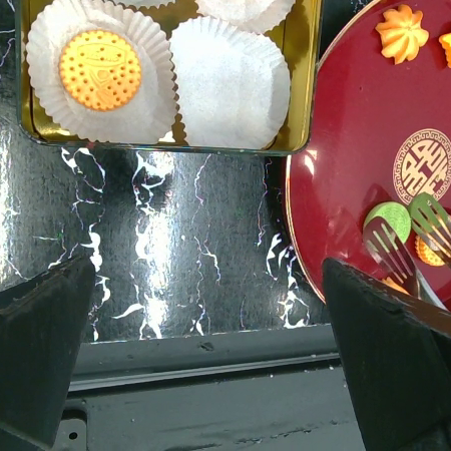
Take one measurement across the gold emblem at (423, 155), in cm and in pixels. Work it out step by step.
Actual span ~ 5.5 cm
Edges: (423, 129), (423, 191)
Span in the image = 191 - 129 = 62 px
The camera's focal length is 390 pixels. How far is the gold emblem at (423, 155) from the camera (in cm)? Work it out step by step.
Depth = focal length * actual span / span in the image = 390 * 5.5 / 62 = 34.6 cm
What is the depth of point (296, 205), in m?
0.312
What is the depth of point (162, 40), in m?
0.234
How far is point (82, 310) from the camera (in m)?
0.134
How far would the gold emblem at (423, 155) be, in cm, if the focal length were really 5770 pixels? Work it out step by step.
Depth = focal length * actual span / span in the image = 5770 * 5.5 / 62 = 511.9 cm
